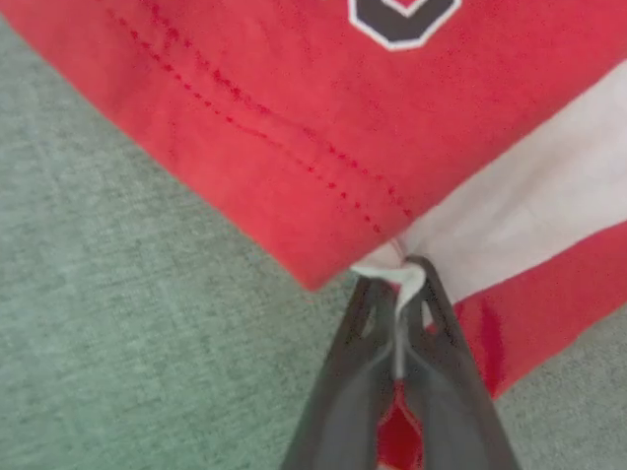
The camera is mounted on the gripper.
How far off is the surface at (149,423) from whoever took this picture?
Answer:
The surface at (149,423) is at a depth of 3.9 inches.
Depth estimate for the surface at (615,74), please.
Answer:
From the look of it, the surface at (615,74) is 3.7 inches from the camera.
What's the z-distance of the surface at (132,381) from the camera?
Answer:
The scene depth at the surface at (132,381) is 3.9 inches.
From this vantage point, how far off is the surface at (494,120)?
Answer:
Seen from the camera, the surface at (494,120) lies at a depth of 3.4 inches.
How far into the scene is the surface at (338,152), counting from the camera?
Answer:
Looking through the camera, the surface at (338,152) is about 3.4 inches away.
At what distance from the camera does the surface at (522,29) appear?
Answer:
From the viewpoint of this photo, the surface at (522,29) is 3.3 inches away.
is the camera less than 2 inches away from the surface at (145,48)
Write 1 for yes and 0 for no.
Answer:
0
